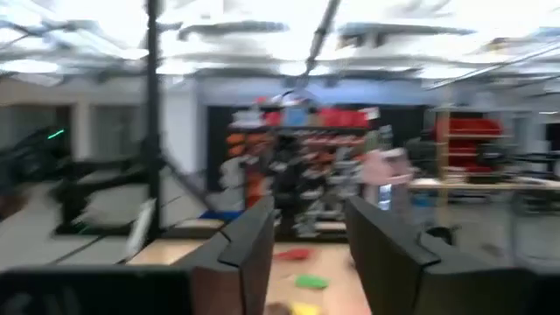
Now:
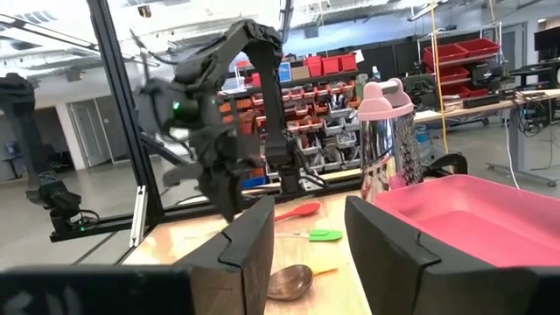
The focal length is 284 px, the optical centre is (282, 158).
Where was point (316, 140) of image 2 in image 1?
[319, 186]
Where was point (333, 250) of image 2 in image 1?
[318, 298]
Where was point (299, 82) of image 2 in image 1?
[312, 128]
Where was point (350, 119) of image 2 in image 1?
[354, 172]
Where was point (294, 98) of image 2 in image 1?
[304, 143]
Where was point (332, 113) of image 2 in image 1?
[338, 164]
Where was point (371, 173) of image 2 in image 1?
hidden
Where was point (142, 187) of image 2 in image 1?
[149, 201]
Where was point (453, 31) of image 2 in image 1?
[466, 108]
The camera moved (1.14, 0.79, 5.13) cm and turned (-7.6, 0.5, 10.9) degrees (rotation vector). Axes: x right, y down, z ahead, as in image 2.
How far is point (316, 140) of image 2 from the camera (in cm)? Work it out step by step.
Match in image 1: (319, 186)
Lens distortion: small
With the camera's turn undone = (319, 186) rotated by (7.6, -0.5, -10.9) degrees = (317, 141)
Disparity in x = 317 - 316 = 1 px, too small to triangulate
Depth ≈ 242.0 cm
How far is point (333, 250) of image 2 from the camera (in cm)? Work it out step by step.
Match in image 1: (318, 298)
Lens distortion: small
With the camera's turn undone = (318, 298) rotated by (7.6, -0.5, -10.9) degrees = (335, 245)
Disparity in y = 245 - 250 = -5 px, too small to triangulate
Depth ≈ 46.7 cm
